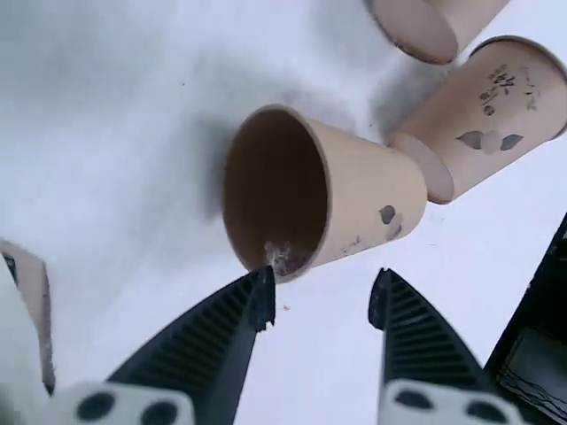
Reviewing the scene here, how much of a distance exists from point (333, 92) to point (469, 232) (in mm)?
255

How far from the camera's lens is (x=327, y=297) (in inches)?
11.69

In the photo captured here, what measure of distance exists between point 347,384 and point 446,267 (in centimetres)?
15.6

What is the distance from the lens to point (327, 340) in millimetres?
313

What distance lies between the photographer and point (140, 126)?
7.03 inches

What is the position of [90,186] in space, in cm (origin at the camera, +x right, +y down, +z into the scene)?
(-8.7, -1.1, 17.3)

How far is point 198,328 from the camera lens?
0.099 m

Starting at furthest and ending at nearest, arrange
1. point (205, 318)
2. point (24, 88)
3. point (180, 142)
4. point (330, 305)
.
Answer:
point (330, 305) > point (180, 142) > point (24, 88) > point (205, 318)

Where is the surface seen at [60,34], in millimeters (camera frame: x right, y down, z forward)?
(-88, -68, 151)

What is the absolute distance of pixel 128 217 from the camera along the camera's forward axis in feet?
0.614

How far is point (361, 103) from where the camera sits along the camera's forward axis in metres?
0.261

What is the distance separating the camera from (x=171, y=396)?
7.5 cm

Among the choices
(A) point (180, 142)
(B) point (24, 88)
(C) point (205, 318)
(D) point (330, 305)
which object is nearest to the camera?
(C) point (205, 318)

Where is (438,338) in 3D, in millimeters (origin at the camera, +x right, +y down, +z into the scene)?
(36, 31, 97)

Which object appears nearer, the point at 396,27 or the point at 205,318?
the point at 205,318

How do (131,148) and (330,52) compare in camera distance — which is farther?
(330,52)

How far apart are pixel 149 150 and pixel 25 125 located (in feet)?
0.157

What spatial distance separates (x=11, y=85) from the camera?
5.74 inches

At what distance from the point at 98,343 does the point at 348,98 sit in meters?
0.197

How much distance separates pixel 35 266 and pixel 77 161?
1.83 inches

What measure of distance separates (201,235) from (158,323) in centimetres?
5.2

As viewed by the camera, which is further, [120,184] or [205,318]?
[120,184]

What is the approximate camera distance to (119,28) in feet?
0.538
